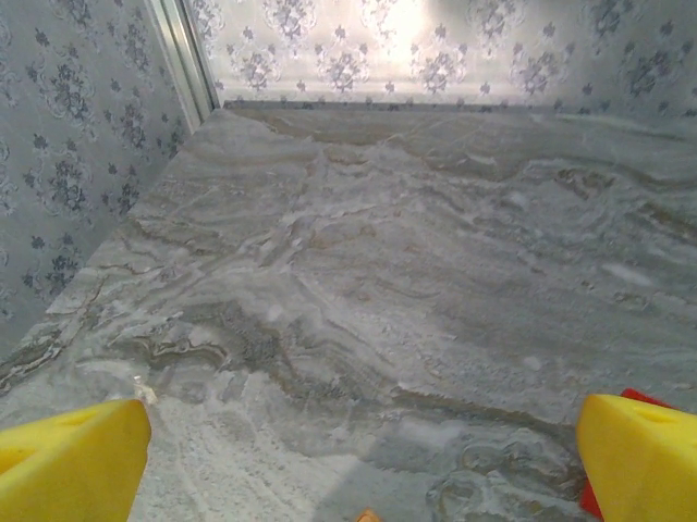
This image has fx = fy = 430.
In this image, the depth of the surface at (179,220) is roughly 15.6 inches.
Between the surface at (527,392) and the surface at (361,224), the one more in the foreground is the surface at (527,392).
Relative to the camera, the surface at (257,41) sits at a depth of 20.8 inches.
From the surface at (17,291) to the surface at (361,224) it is 11.5 inches.
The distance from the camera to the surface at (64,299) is 13.2 inches.
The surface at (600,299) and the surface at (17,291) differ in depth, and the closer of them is the surface at (600,299).
